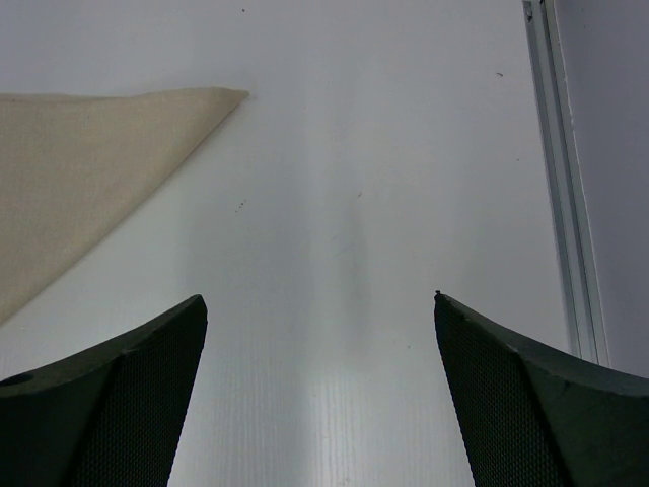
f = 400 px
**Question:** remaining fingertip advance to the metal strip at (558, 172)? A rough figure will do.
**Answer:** The metal strip at (558, 172) is 238 mm ahead.

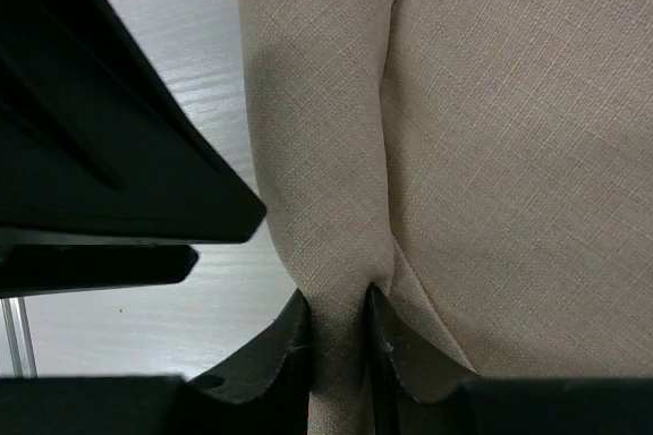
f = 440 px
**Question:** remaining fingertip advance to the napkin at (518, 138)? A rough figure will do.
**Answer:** The napkin at (518, 138) is 21 mm ahead.

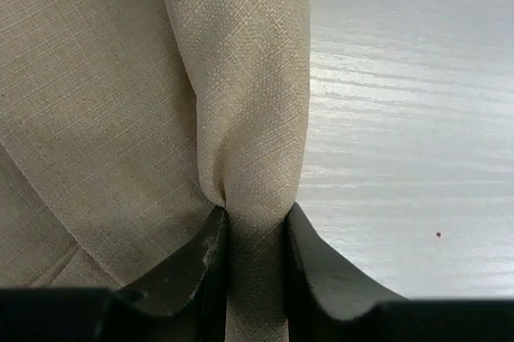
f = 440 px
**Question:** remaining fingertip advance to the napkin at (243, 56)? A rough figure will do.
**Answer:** The napkin at (243, 56) is 27 mm ahead.

